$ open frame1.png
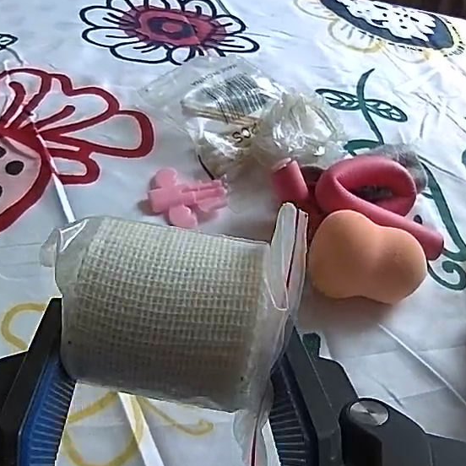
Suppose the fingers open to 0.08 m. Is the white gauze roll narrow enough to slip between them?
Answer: Yes.
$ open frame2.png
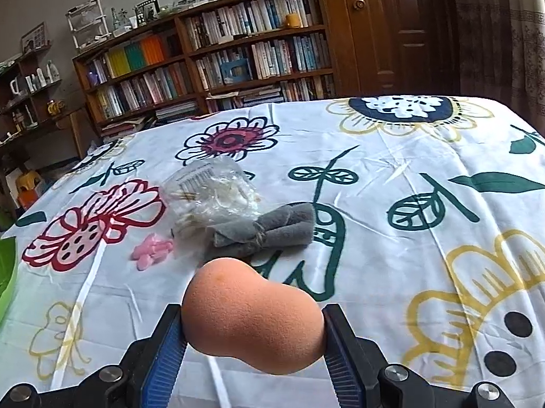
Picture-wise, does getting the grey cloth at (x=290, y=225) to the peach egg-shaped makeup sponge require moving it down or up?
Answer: down
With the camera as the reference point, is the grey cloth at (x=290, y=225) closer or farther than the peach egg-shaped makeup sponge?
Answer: farther
